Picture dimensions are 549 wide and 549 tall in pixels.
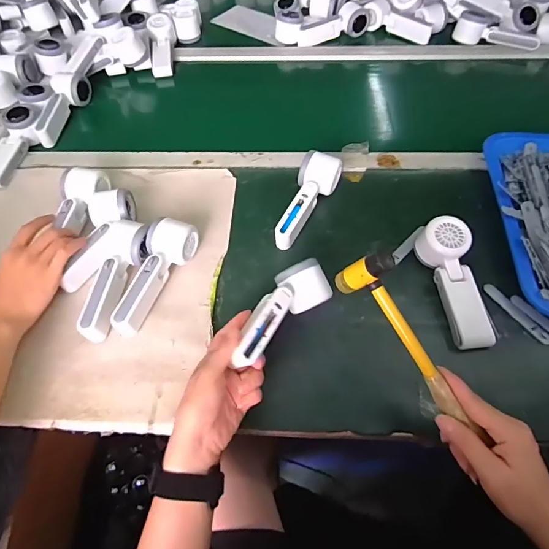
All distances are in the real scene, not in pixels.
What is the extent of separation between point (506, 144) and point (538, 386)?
374mm

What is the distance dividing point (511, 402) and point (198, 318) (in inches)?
14.84

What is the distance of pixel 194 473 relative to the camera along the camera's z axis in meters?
0.354

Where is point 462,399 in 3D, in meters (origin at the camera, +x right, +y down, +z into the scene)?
(0.172, 0.114, 0.364)

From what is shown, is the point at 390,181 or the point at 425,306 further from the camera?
the point at 390,181

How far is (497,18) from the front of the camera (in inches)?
32.29

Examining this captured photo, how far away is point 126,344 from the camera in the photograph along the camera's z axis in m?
0.483

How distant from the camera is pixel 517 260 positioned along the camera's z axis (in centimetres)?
50.5

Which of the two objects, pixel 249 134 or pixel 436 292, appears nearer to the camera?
pixel 436 292

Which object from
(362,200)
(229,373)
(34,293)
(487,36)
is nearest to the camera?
(229,373)

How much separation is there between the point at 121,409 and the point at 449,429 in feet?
1.136

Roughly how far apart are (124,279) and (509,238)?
20.51 inches

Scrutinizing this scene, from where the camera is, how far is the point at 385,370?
18.92 inches

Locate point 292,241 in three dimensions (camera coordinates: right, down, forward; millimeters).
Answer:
(25, -48, 545)

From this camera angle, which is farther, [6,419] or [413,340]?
[6,419]

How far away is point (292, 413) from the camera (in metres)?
0.462

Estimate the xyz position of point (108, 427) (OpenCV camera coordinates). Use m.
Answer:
(-0.188, 0.172, 0.439)

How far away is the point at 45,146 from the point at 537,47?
1003 mm

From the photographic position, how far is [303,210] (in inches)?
21.64

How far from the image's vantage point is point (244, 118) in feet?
3.262

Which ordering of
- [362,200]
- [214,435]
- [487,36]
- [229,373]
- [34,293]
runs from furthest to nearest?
1. [487,36]
2. [362,200]
3. [34,293]
4. [229,373]
5. [214,435]

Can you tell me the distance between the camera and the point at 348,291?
0.397 m

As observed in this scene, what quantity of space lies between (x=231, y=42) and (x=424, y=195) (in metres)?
0.642
